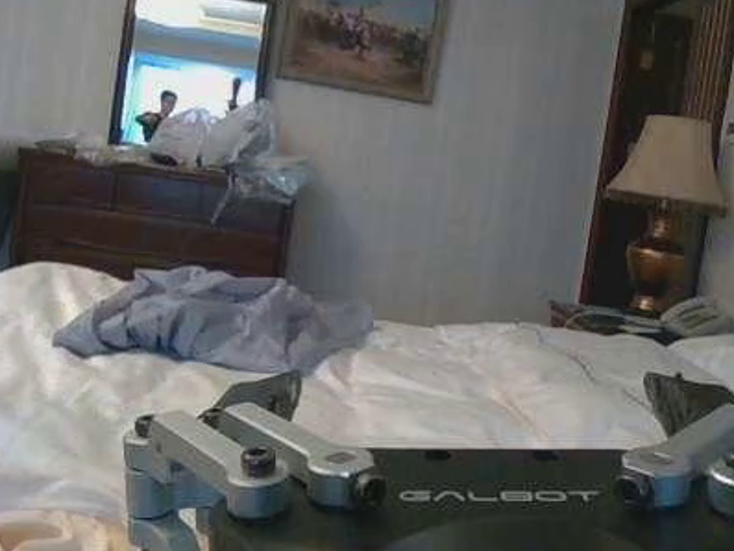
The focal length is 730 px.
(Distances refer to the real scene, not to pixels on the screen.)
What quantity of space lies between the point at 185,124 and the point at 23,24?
97.8 centimetres

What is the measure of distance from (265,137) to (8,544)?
2783mm

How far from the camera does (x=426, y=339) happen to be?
1.754 m

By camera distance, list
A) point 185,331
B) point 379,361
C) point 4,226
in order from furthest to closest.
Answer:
point 4,226, point 379,361, point 185,331

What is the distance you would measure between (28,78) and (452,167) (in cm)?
211.5

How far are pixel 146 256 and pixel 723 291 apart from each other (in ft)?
7.719

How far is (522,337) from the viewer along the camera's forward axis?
1.579m

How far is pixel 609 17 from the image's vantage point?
3696 millimetres

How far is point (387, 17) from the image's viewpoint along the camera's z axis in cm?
363.4

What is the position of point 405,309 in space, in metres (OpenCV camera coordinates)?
(0.212, 0.175, 3.859)

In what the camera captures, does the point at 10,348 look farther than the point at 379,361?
No

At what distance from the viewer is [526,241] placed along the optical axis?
3.846m

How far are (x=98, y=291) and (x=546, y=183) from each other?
269.6 centimetres

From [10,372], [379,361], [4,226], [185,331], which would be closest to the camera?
[10,372]

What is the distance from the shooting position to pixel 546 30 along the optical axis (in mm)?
3691

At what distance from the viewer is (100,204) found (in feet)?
10.520

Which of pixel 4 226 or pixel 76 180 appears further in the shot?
pixel 4 226

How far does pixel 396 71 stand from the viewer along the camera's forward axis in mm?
3676

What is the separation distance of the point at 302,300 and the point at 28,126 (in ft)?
8.817

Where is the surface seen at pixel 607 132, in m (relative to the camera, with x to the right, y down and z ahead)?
(1.284, -0.766, 3.725)

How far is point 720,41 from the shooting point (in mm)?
2631

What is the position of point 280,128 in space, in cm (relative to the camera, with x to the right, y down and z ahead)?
(-43.4, -75.0, 368.8)

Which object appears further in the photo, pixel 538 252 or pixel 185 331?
pixel 538 252
